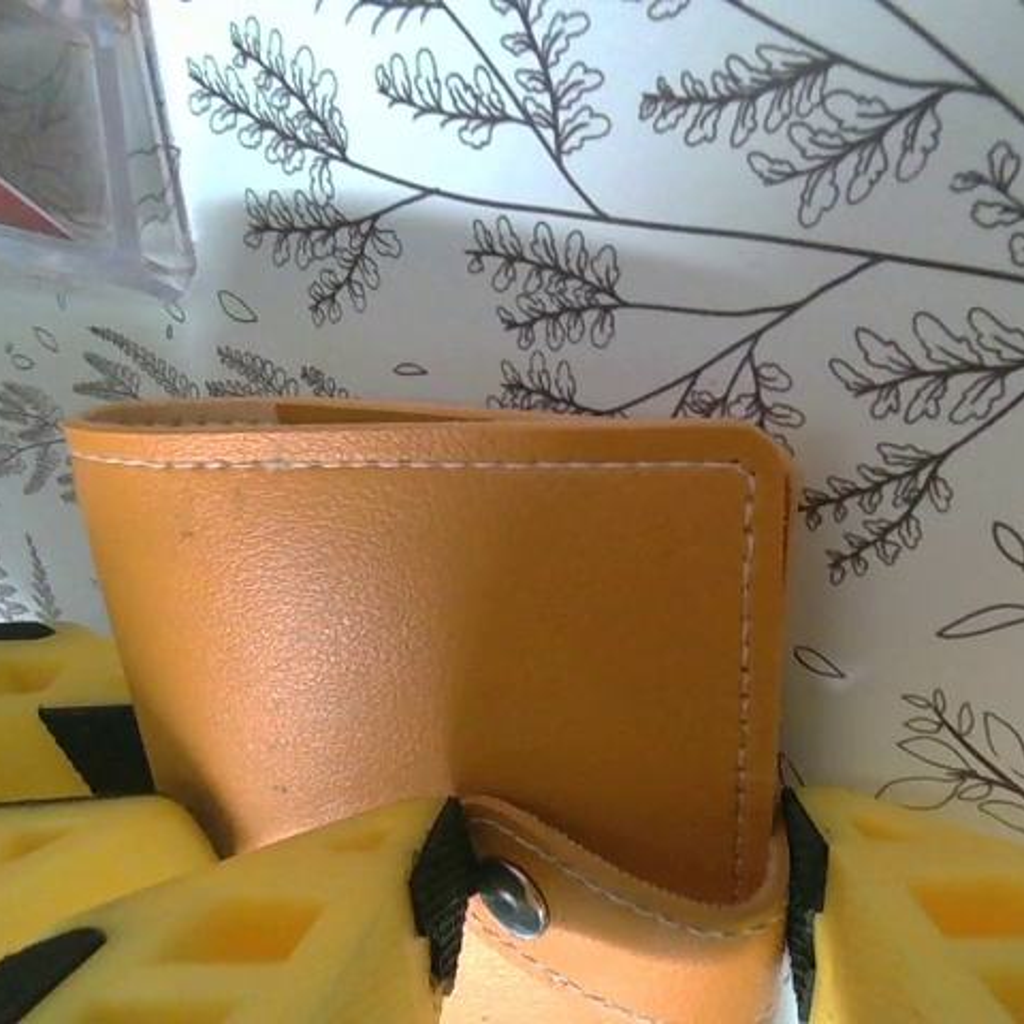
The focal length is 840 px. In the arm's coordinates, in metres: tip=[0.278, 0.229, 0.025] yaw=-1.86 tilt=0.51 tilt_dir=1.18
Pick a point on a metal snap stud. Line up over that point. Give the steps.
Metal snap stud: at (508, 894)
Where the gripper would land: (618, 828)
Error right in the image ~ -0.007 m
Error up in the image ~ -0.002 m
Image right, in the arm's axes = (cos(yaw), sin(yaw)) = (cos(-1.86), sin(-1.86)) = (-0.285, -0.958)
Image up, in the arm's axes = (-sin(yaw), cos(yaw)) = (0.958, -0.285)
Move = error right * image right + error up * image up = -0.007 * (-0.285, -0.958) + (-0.002) * (0.958, -0.285) = (0.000, 0.007) m
Target = tip + move = (0.278, 0.229) + (0.000, 0.007) = (0.278, 0.236) m
Length of the move = sqrt(0.000**2 + 0.007**2) = 0.007 m
Lined up already (within 0.02 m)? 0.007 < 0.02, so yes
